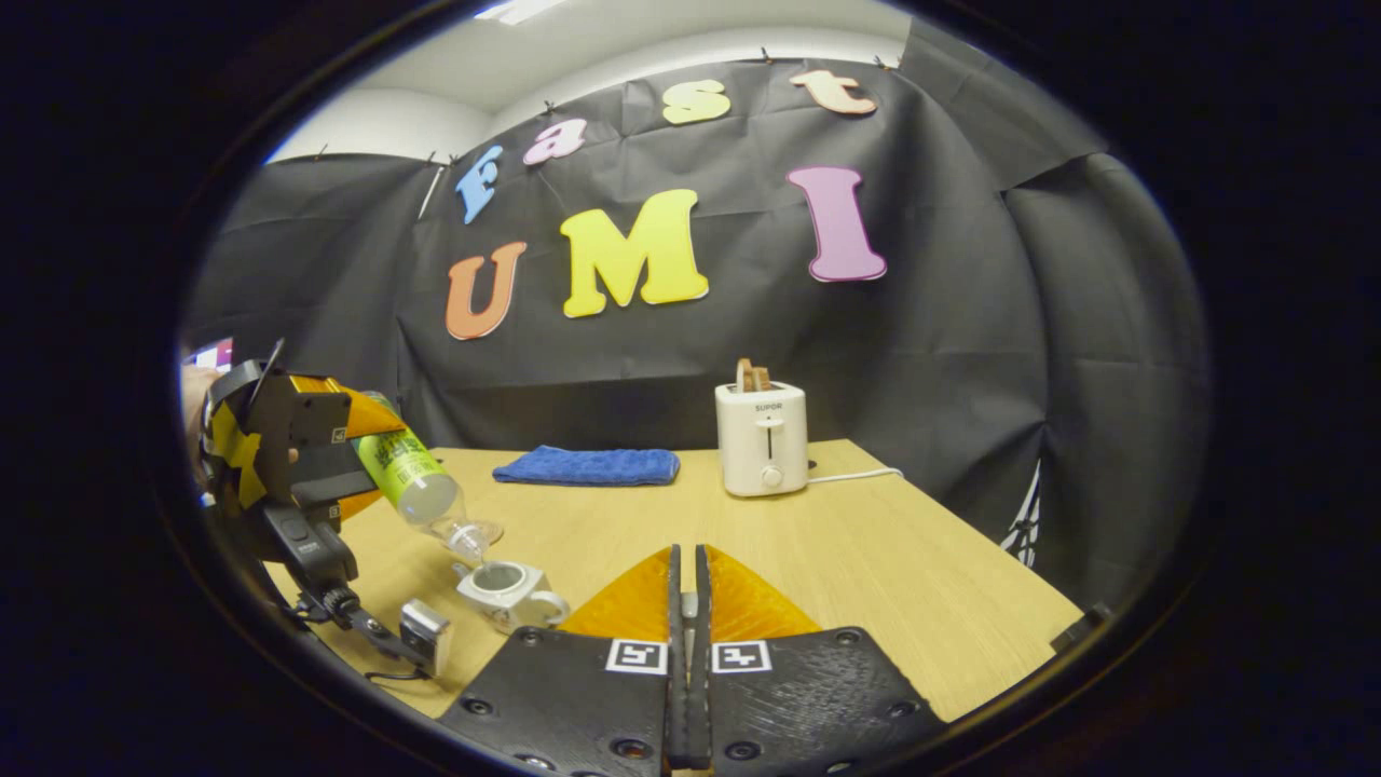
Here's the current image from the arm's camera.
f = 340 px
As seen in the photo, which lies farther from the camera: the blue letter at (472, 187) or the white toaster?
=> blue letter
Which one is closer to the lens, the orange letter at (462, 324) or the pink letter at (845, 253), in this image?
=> pink letter
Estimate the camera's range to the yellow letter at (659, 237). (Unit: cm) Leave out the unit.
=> 69.4
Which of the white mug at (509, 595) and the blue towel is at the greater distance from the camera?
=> blue towel
